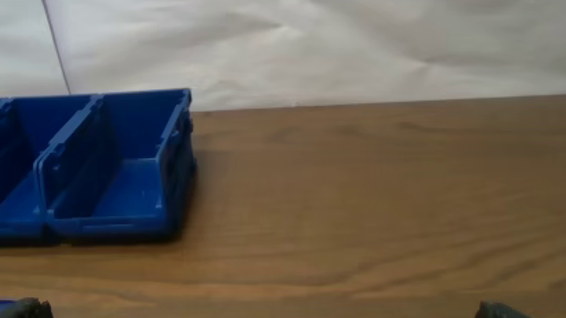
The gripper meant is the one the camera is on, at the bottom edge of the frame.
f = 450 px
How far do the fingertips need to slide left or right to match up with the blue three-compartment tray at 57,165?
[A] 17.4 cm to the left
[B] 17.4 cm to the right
A
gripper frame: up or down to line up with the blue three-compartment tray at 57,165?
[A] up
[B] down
B
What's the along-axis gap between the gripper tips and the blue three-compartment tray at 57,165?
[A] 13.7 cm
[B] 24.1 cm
B
